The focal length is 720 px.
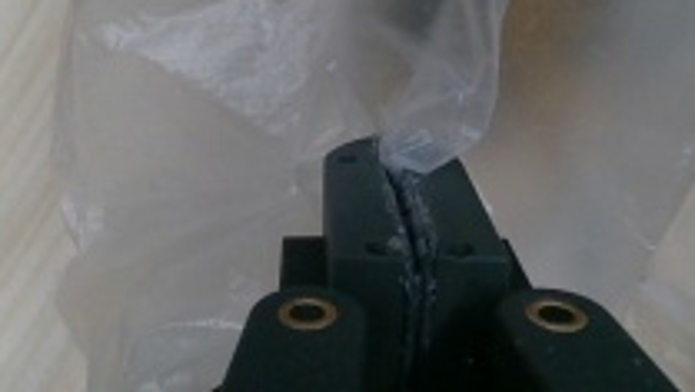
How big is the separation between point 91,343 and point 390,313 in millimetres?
131

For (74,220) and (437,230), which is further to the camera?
(74,220)

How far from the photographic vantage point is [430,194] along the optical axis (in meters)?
0.099

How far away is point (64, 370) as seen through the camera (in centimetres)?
18.9

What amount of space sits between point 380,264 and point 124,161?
0.448 ft

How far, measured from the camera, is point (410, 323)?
0.274 ft

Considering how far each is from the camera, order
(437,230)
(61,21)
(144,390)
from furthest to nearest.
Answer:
(61,21) → (144,390) → (437,230)

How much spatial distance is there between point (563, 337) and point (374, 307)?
0.021 meters

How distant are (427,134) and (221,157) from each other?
3.65 inches

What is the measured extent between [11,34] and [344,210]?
0.557 ft

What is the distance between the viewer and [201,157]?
0.644ft

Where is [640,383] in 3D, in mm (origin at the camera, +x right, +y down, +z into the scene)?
(25, 16, 65)

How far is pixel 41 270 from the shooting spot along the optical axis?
0.644 ft

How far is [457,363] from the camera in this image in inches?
3.31

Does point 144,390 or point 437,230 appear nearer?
point 437,230

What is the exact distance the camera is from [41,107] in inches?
8.26

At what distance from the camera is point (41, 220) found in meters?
0.200

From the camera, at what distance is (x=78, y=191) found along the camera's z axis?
20.1cm

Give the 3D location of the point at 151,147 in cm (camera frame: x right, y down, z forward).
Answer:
(-5.5, -1.4, 19.9)

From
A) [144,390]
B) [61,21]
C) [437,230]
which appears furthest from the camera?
[61,21]

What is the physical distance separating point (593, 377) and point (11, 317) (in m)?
0.170

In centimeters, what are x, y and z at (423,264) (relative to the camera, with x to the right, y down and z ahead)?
(0.9, 0.8, 8.6)
